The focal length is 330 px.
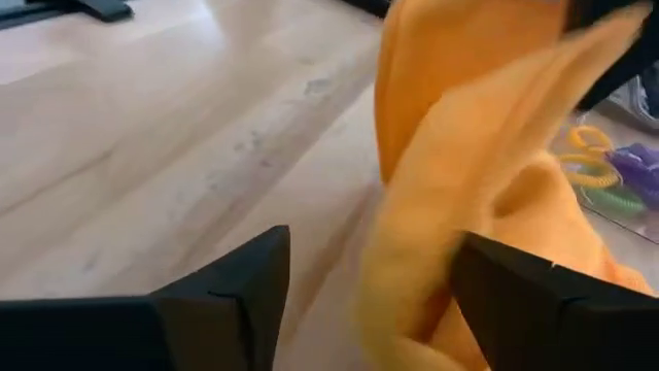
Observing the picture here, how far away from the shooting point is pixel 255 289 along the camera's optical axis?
7.0 cm

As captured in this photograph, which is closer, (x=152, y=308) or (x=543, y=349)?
(x=152, y=308)

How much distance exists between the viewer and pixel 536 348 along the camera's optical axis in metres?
0.063

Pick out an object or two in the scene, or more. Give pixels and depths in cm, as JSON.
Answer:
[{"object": "cloth", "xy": [413, 247], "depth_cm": 9.3}]

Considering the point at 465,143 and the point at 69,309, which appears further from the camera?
the point at 465,143

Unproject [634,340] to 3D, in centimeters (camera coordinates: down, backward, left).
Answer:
(2.1, -4.5, -4.1)

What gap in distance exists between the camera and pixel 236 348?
2.40 inches

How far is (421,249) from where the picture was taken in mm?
93

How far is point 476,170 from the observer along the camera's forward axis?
91 millimetres

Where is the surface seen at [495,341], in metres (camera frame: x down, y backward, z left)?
(0.036, -0.076, -0.038)

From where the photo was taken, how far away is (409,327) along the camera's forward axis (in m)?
0.100

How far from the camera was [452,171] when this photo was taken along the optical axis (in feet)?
0.303

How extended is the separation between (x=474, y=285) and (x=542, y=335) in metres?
0.023

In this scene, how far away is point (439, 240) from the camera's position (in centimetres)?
9.4

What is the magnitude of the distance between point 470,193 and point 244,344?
6.8cm

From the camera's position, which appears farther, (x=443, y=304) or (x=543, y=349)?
(x=443, y=304)
